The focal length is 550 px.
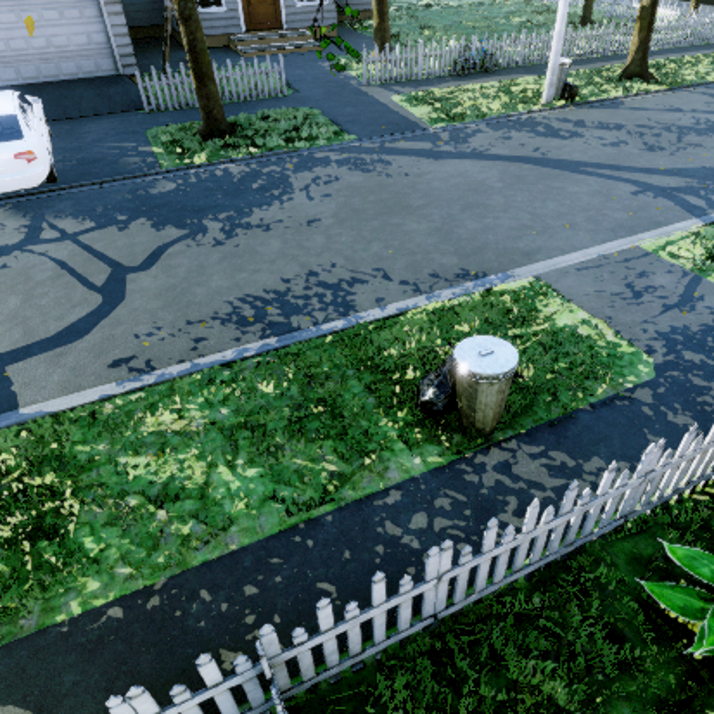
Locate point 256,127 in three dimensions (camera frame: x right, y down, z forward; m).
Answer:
(-2.49, -5.82, 14.25)

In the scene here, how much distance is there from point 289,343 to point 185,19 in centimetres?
891

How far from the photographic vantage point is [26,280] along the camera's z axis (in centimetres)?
909

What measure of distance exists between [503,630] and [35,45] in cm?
1801

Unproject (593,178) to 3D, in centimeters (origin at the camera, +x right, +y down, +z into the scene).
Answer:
(515, -385, 1166)

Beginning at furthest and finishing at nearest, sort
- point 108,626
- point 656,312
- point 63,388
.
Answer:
point 656,312
point 63,388
point 108,626

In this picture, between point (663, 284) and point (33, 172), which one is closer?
point (663, 284)

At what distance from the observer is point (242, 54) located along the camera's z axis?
66.1ft

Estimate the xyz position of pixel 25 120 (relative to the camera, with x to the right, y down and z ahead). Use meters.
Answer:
(-6.56, -4.72, 11.53)

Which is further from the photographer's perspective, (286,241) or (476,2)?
(476,2)

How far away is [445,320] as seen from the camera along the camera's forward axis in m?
7.78

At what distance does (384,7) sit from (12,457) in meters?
17.8

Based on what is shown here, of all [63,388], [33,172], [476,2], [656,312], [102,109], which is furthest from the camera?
[476,2]

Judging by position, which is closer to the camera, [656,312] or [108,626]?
[108,626]

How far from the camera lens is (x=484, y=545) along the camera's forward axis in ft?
12.9

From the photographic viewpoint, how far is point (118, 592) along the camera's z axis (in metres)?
4.86

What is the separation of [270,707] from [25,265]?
27.2 ft

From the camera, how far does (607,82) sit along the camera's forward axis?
17316 millimetres

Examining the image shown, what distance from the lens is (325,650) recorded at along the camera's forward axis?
150 inches

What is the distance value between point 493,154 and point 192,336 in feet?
28.6

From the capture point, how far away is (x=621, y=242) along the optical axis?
9532 mm

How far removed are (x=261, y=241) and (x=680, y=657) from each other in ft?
27.4

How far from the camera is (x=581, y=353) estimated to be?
7.03m
